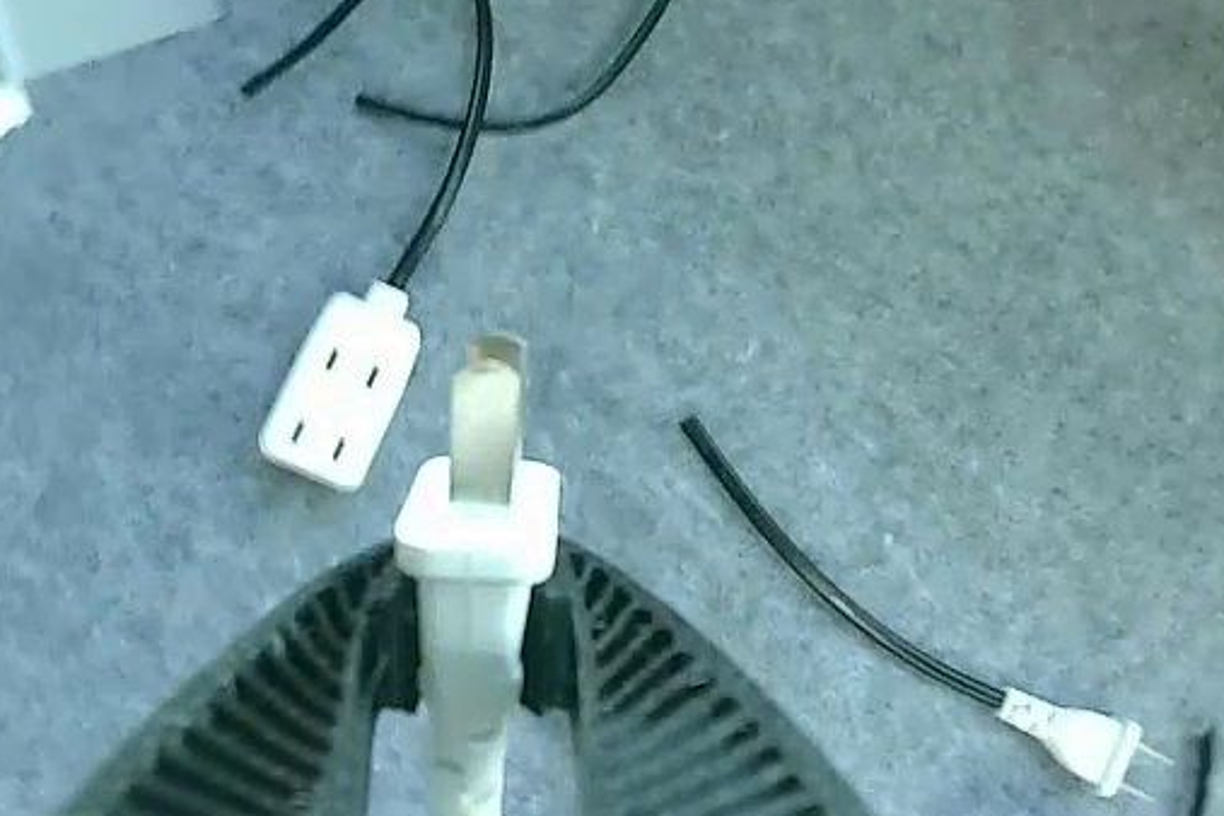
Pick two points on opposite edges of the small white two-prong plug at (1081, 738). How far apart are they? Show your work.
Real span ~ 1.9 cm
Endpoints: (1063, 764), (1102, 712)
Span in the image = sqrt((1102 - 1063)**2 + (764 - 712)**2) = 65 px
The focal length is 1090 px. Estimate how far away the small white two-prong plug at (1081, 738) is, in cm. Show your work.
Depth = focal length * real span / span in the image = 1090 * 1.9 / 65 = 31.9 cm
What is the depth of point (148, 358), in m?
0.310
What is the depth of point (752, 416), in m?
0.329
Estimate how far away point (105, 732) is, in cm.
29.4
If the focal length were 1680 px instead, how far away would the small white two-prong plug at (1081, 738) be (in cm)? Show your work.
Depth = focal length * real span / span in the image = 1680 * 1.9 / 65 = 49.1 cm
